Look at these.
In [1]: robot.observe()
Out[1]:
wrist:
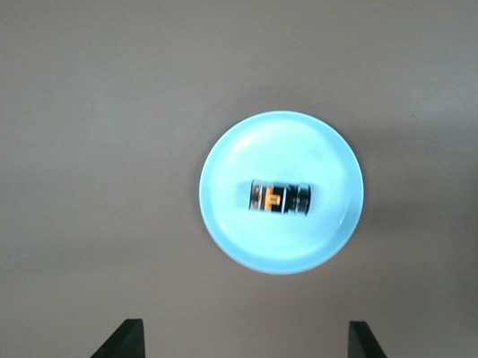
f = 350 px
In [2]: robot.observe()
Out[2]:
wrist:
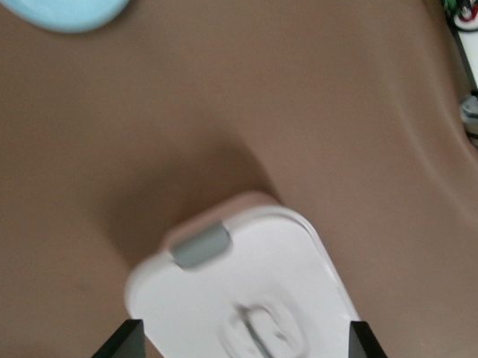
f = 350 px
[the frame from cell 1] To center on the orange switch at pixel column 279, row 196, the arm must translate right.
